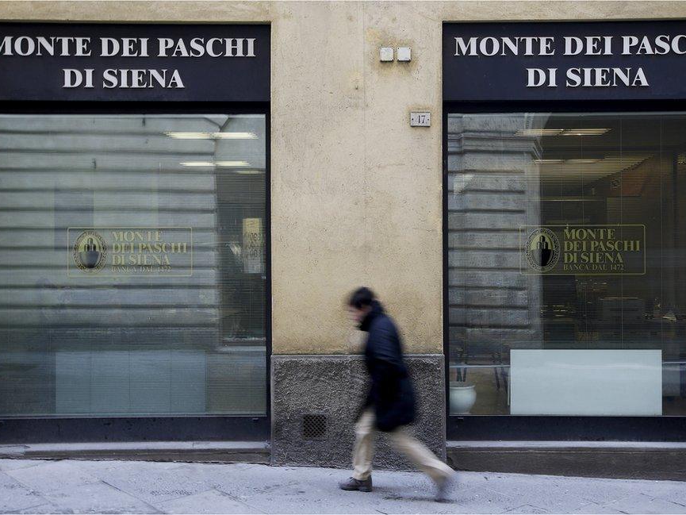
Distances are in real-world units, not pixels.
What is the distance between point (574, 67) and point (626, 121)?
32.3 inches

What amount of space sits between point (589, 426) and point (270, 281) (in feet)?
11.8

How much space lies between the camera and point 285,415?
7.02 meters

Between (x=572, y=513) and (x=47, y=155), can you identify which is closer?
(x=572, y=513)

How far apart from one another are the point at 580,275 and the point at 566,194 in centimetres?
87

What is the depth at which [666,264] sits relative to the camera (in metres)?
7.40

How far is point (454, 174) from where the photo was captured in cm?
748

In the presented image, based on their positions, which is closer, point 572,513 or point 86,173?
point 572,513

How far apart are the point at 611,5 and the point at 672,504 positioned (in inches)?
187

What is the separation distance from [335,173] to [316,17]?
1.55 metres

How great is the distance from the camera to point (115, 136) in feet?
24.8

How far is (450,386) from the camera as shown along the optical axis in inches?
292

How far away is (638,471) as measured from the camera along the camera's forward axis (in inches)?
278

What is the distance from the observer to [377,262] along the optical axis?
707 centimetres

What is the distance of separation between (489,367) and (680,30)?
3920mm

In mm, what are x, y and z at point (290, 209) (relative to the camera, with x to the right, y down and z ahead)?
(-516, -469, 7089)

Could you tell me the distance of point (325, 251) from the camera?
7.07m

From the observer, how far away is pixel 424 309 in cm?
705

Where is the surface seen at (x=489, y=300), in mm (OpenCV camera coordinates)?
(1534, 448, 7477)

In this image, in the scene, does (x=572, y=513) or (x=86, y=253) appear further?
(x=86, y=253)

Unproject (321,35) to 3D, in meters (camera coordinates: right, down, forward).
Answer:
(-0.21, -2.19, 7.08)
